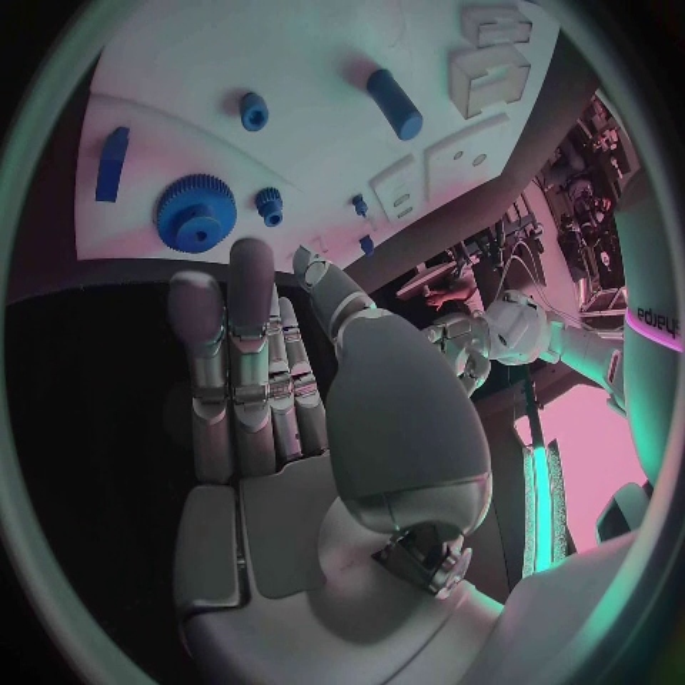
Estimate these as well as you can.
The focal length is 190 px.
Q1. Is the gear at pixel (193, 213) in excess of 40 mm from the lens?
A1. yes

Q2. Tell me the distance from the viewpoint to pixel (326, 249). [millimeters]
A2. Pixel (326, 249) appears at a camera distance of 272 mm.

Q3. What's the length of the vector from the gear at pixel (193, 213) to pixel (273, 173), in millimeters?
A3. The distance from the gear at pixel (193, 213) to pixel (273, 173) is 62 mm.

